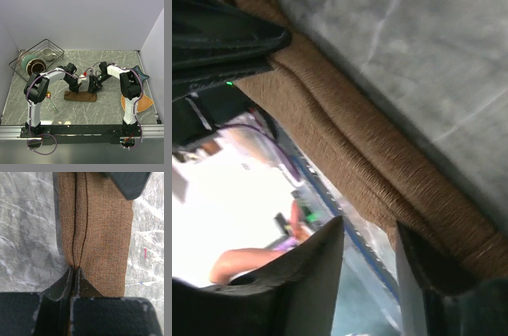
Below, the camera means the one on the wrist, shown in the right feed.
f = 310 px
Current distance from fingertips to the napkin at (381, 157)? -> 1.9 inches, roughly.
